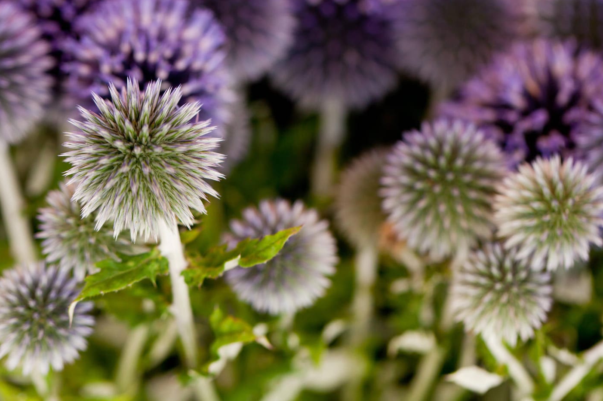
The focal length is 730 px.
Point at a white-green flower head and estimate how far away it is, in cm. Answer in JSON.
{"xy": [142, 159], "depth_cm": 15.2}
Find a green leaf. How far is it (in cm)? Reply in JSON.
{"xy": [121, 274], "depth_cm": 16.1}
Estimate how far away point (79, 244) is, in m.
0.173
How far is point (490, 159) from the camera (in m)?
0.199
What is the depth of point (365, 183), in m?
0.235
